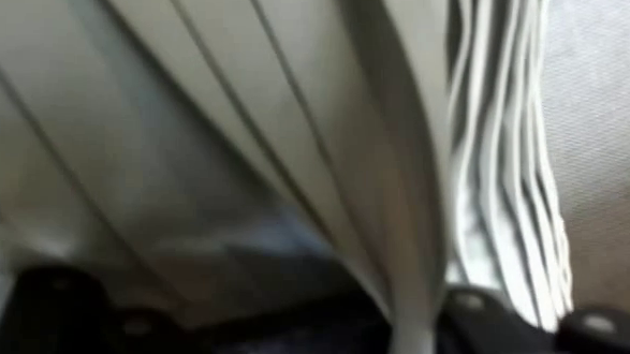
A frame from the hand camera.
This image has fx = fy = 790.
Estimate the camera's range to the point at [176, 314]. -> 5.4 inches
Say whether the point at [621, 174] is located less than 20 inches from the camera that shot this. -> yes
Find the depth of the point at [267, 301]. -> 5.6 inches
